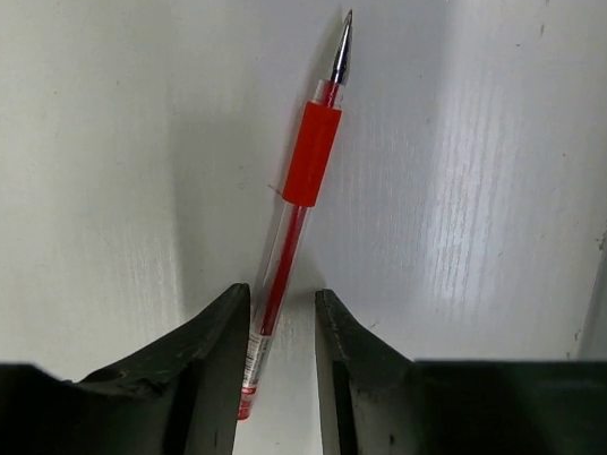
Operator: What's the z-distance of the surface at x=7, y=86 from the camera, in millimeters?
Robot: Approx. 128 mm.
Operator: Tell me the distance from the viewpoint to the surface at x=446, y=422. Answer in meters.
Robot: Approx. 0.031 m.
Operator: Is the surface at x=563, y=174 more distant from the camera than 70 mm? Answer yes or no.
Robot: Yes.
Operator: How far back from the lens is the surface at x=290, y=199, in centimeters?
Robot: Approx. 13.5 cm.
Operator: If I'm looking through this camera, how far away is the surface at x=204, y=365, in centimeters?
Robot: Approx. 8.1 cm.
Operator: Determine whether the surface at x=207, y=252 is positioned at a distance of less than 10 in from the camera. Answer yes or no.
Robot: Yes.
